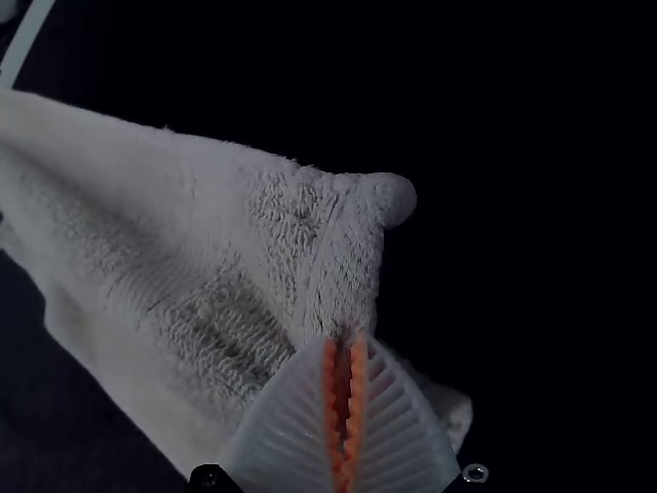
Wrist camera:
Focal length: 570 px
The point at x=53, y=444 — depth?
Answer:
32.2 cm.
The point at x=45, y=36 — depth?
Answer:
52.1 cm.
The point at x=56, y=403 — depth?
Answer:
33.0 cm.
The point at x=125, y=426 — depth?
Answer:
28.3 cm.
